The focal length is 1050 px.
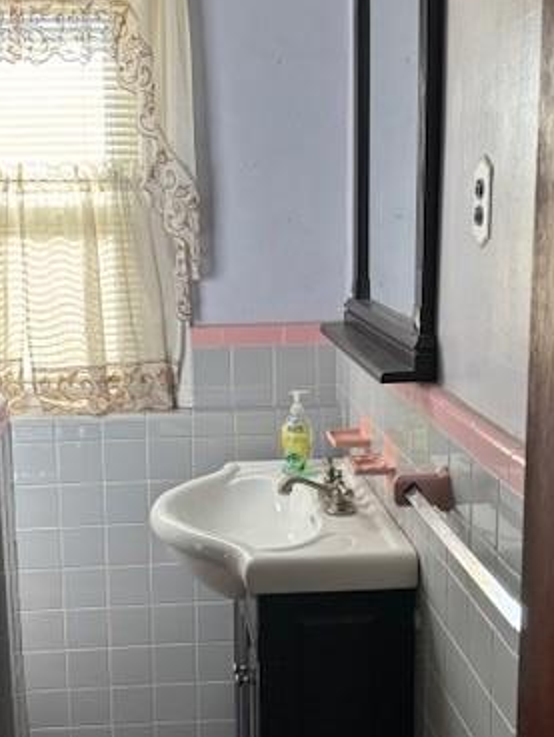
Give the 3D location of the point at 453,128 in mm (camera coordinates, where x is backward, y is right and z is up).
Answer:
(-1771, 294, 401)

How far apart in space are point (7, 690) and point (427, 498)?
786 mm

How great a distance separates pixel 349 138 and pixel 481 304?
116 centimetres

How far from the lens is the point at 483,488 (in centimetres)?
159

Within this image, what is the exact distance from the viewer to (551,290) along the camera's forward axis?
87 cm

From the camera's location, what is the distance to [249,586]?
1971 mm

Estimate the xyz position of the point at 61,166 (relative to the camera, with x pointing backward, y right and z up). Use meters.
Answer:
(-2.57, -0.53, 0.49)

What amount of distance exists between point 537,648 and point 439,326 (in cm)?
102

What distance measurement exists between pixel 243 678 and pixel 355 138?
129cm

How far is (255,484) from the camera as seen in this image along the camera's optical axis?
2.58 m

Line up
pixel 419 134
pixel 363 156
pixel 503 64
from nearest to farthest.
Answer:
pixel 503 64 → pixel 419 134 → pixel 363 156

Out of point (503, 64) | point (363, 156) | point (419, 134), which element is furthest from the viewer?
point (363, 156)

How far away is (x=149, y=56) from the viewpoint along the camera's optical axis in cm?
256

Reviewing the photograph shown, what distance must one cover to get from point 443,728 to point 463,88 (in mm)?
1103

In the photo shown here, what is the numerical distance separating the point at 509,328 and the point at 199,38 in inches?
56.5

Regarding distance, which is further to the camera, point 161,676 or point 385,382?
point 161,676

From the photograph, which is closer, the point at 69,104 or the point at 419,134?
the point at 419,134

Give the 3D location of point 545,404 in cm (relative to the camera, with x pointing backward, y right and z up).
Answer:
(-89, 23, -3)

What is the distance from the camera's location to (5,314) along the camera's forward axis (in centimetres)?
260

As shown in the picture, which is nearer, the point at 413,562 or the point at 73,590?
the point at 413,562

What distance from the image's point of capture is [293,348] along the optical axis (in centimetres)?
277

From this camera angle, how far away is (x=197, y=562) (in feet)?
7.12

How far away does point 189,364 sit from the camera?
2.73 m
